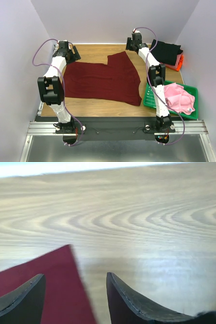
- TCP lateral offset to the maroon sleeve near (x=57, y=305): 0.024 m left
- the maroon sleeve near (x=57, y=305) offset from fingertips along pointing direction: 0.018 m
